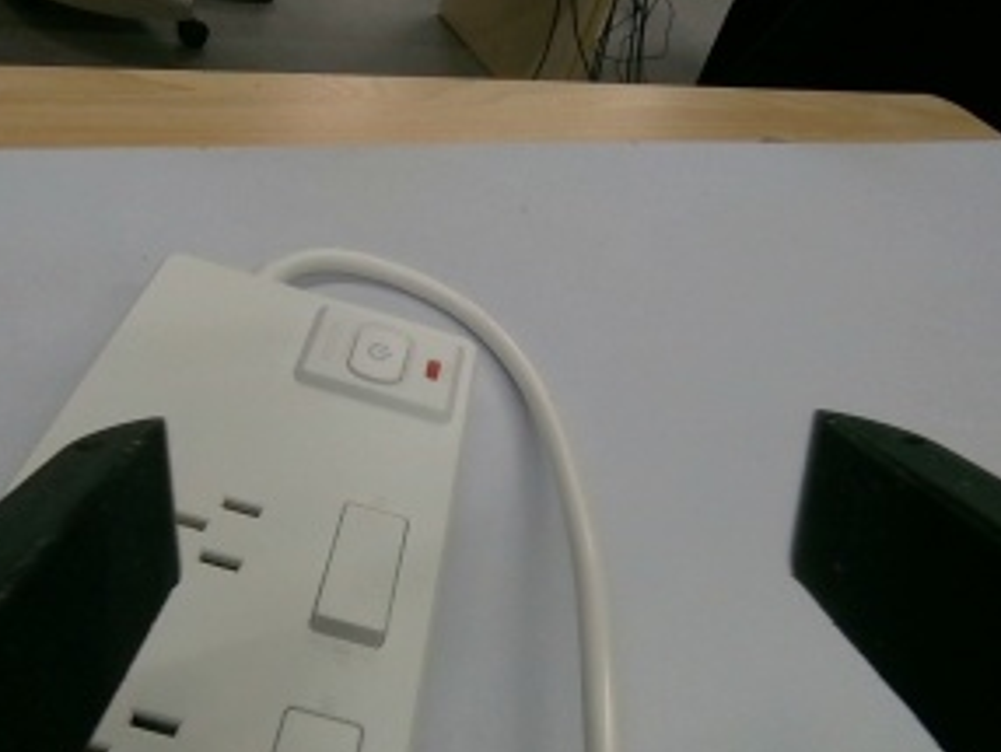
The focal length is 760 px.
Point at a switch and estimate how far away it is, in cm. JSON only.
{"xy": [358, 592], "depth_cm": 14.4}
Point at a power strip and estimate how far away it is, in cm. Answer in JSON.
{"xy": [306, 389], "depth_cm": 17.7}
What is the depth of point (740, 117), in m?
0.459
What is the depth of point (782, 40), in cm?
119.7
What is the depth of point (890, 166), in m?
0.414
